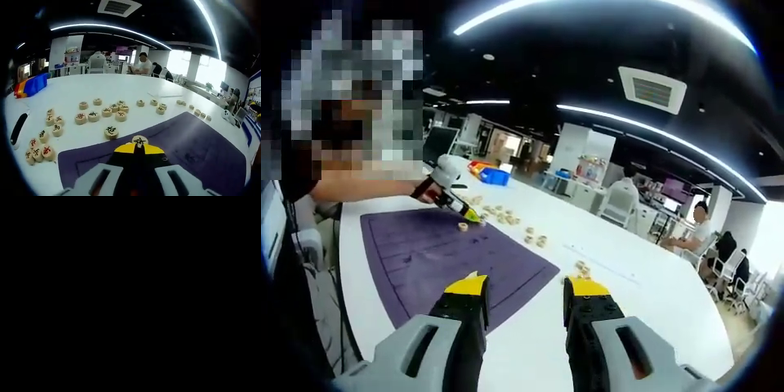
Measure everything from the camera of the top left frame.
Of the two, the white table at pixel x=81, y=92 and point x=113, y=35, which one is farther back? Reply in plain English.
Point x=113, y=35 lies farther out.

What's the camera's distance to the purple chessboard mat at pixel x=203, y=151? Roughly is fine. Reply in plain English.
About 0.13 metres.

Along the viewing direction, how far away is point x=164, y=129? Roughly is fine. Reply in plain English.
Roughly 0.18 metres.

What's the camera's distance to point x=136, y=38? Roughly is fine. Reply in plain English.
Somewhere near 4.11 metres.

